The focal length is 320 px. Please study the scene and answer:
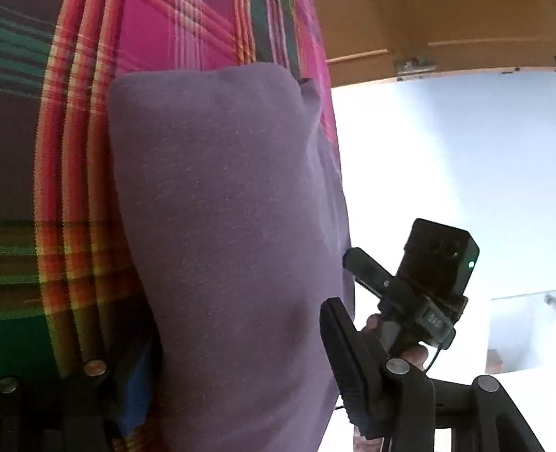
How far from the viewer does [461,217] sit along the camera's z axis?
4.443 feet

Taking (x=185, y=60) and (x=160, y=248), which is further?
(x=185, y=60)

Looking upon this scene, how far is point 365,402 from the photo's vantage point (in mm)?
70

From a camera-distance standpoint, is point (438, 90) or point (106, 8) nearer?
point (106, 8)

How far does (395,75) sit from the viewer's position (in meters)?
1.232

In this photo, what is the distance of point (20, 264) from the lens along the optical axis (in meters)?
0.063

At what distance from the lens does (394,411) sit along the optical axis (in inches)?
2.51

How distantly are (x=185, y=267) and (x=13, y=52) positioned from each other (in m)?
0.086

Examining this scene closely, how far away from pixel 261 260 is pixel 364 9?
1.672m

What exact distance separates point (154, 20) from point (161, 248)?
0.103 m

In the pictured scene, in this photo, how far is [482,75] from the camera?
1.238m

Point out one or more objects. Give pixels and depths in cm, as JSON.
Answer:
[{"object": "purple cloth", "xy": [228, 228], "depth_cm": 10.4}]

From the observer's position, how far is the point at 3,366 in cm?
5.3

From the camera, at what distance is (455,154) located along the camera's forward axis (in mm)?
1353

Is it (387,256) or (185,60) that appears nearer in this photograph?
(185,60)

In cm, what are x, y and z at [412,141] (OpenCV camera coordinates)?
(67.3, -41.5, 145.1)

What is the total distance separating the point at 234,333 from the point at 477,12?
173.0cm

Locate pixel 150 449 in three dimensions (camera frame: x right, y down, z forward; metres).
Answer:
(-0.048, 0.088, 0.095)
